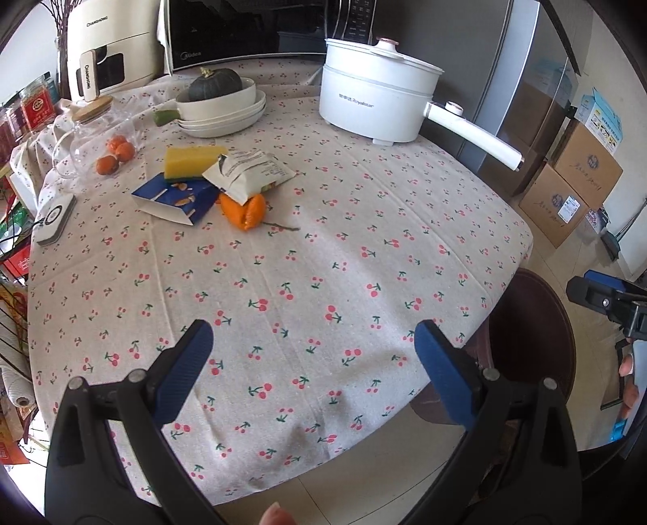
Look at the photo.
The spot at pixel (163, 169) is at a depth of 12.5 in.
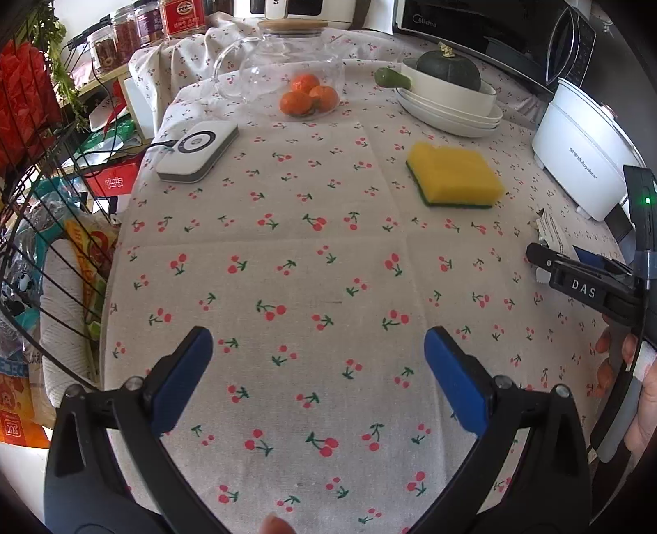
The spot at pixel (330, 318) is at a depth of 5.9 in.
